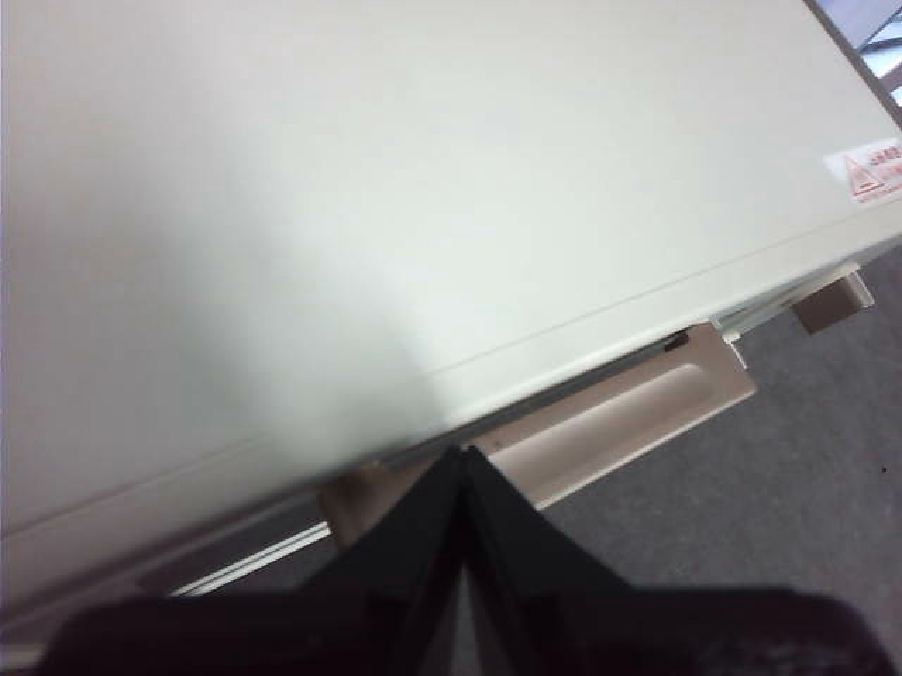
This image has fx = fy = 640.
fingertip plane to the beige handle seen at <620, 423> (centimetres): 5.0
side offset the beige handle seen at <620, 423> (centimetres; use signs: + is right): 4.2
